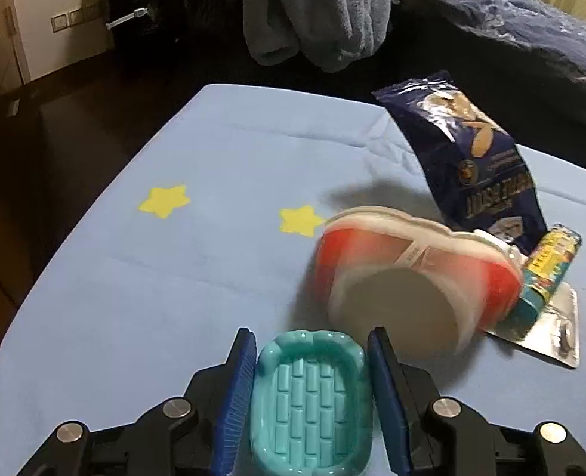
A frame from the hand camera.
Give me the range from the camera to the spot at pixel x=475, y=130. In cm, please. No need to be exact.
Estimated at 18 centimeters.
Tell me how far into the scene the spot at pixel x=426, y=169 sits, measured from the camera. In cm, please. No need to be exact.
I'd say 18 centimeters.
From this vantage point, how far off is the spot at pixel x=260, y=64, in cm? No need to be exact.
59 centimeters.
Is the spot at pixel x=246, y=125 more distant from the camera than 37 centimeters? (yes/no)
No
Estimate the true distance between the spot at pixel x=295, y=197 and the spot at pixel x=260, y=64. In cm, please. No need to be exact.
Best guess: 47 centimeters.
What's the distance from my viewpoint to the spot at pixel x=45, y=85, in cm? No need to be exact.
146 centimeters.
